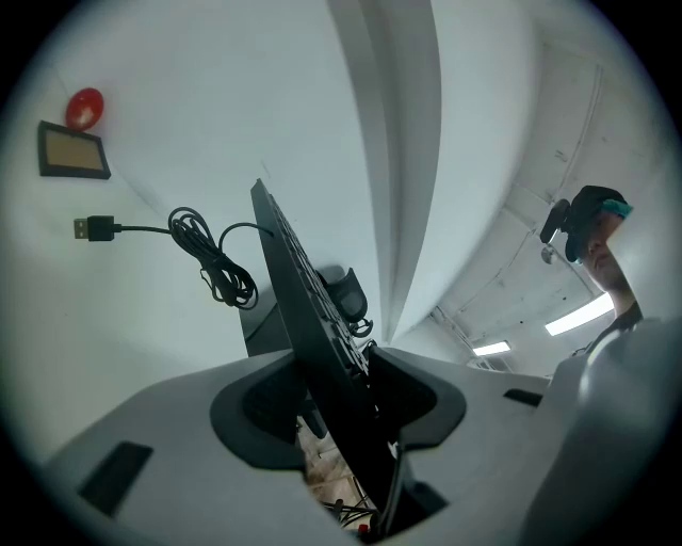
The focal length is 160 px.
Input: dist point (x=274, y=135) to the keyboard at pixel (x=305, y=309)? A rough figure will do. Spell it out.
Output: thirty-six centimetres
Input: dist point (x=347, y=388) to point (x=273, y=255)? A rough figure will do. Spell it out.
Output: eleven centimetres
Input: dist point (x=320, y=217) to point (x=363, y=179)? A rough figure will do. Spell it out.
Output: eighteen centimetres
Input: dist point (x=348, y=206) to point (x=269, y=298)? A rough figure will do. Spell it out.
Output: forty-six centimetres
